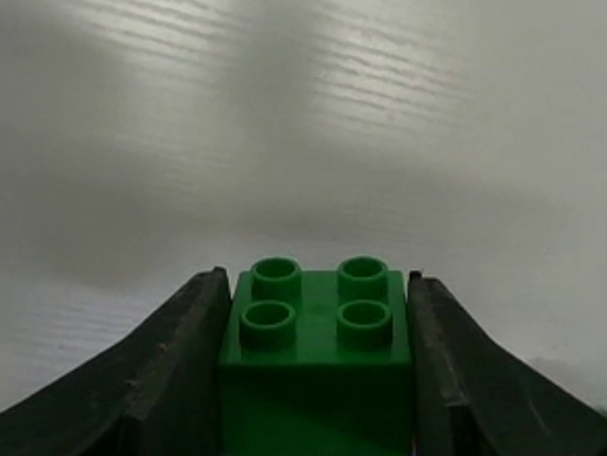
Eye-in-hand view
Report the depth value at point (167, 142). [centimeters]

26

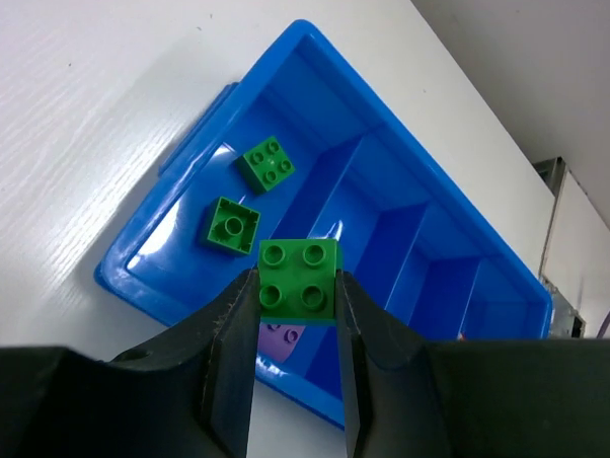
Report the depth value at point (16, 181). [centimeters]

22

